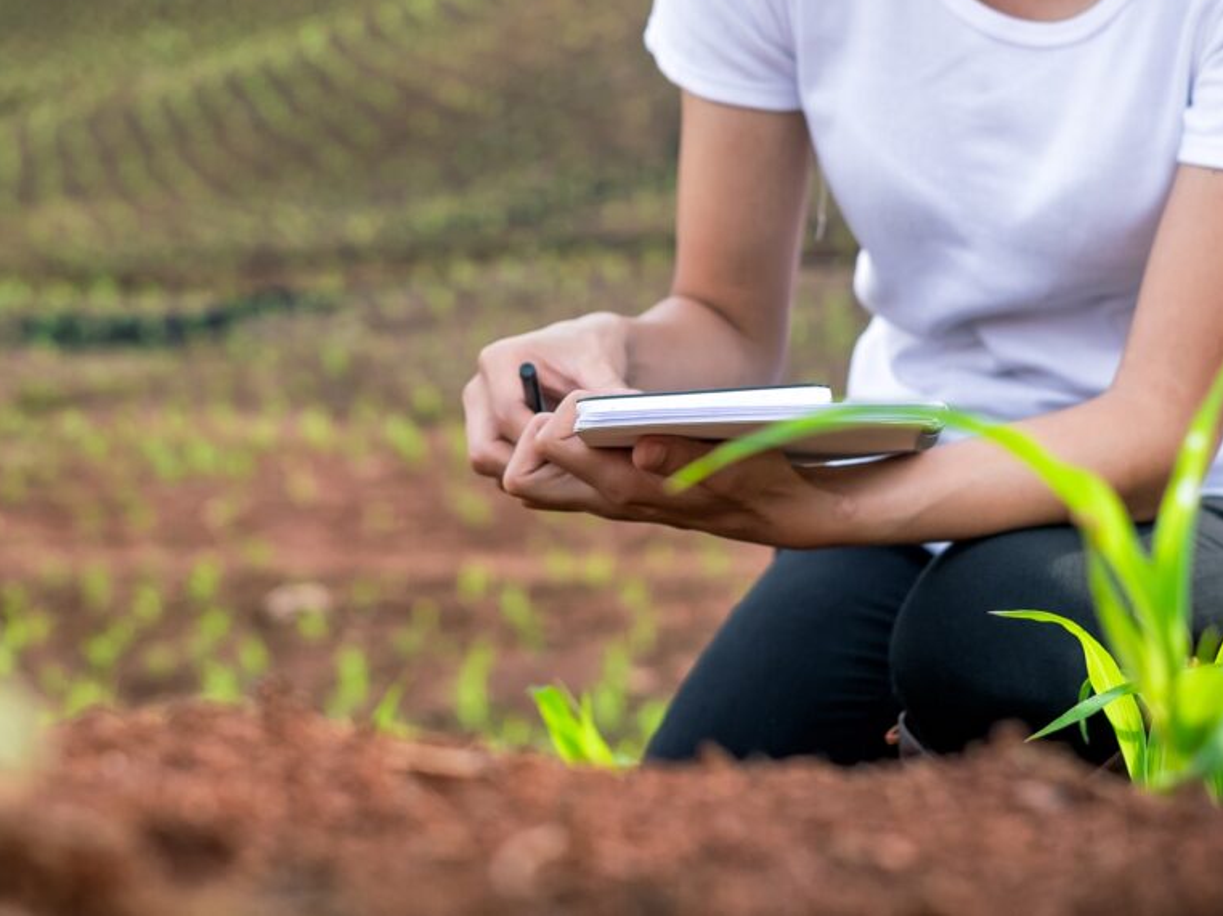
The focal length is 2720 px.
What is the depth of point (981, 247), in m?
1.536
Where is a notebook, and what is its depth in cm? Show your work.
Location: (756, 417)
Edges: (578, 414), (942, 427)
Size in the image = √((942 − 578)² + (427 − 414)²) = 364 px
Physical size ≈ 17.6 cm
Depth = focal length × physical size ÷ size in the image = 2720 × 17.6 ÷ 364 = 131.5 cm
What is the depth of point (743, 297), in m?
1.658
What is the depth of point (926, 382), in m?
1.597
